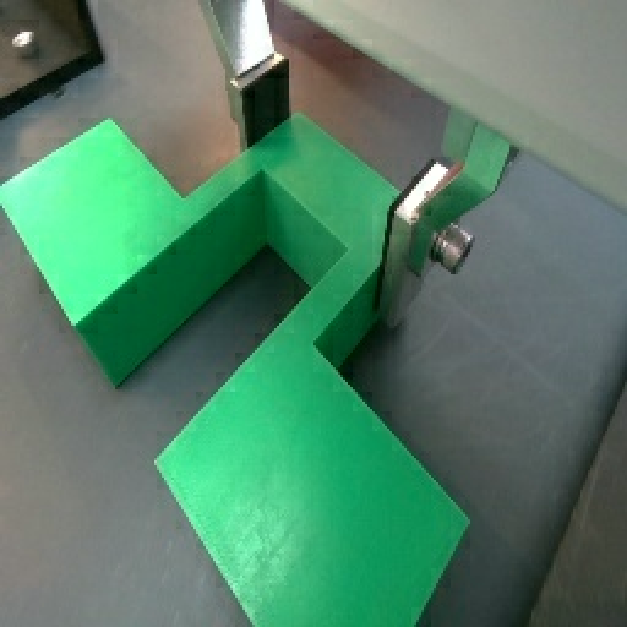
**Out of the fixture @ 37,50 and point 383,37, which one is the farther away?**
the fixture @ 37,50

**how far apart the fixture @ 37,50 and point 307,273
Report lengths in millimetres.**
189 mm

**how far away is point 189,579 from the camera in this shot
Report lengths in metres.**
0.107 m

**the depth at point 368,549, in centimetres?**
8.3 cm

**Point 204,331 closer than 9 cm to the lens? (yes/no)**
no

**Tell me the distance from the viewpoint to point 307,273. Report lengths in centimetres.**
15.4 cm

